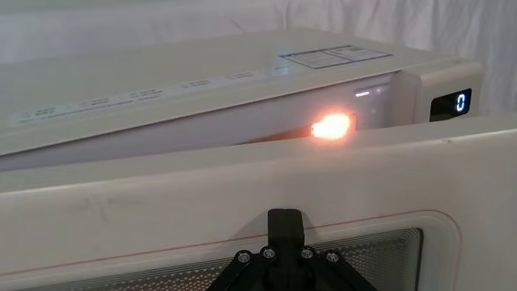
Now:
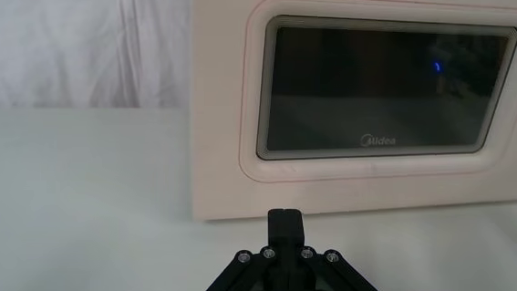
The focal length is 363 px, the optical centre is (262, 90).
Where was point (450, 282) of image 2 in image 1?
out of view
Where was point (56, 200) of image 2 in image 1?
out of view
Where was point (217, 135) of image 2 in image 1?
out of view
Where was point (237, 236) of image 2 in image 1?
out of view
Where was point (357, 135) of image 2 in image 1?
out of view
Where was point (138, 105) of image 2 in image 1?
out of view
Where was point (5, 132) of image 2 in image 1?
out of view
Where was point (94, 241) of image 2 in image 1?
out of view
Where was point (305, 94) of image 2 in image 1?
out of view
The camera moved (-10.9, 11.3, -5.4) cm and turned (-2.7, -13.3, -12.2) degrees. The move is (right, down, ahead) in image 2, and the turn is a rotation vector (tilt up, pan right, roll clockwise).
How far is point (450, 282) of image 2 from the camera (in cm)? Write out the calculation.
Match in image 1: out of view, so can't triangulate
Depth by eye: about 29.5 cm
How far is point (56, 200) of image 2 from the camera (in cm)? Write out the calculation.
Match in image 1: out of view, so can't triangulate
Depth by eye: about 36.1 cm
